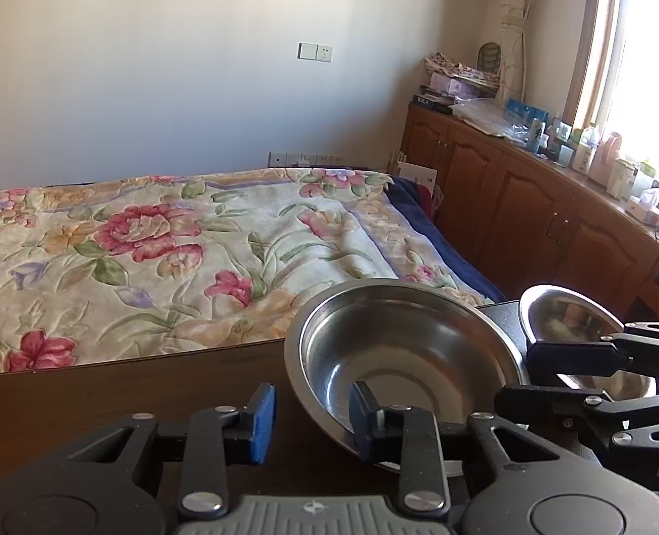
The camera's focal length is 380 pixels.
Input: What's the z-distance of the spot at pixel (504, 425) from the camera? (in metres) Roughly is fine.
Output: Estimated at 0.09 m.
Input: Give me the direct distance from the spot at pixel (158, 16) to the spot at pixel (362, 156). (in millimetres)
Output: Somewhere around 1339 mm.
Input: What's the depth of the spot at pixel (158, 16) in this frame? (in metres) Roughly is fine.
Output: I'd say 1.31 m.
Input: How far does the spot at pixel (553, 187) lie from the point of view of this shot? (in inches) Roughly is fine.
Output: The camera is 47 in from the spot at pixel (553, 187).
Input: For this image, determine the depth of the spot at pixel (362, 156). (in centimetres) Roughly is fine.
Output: 209 cm from the camera.
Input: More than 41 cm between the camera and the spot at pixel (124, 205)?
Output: yes
